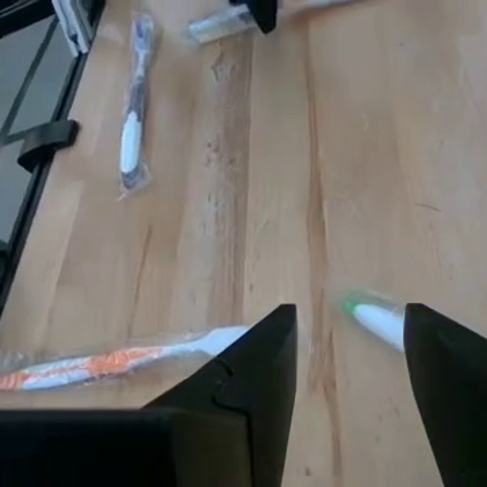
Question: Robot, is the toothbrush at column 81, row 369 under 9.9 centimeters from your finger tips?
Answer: No

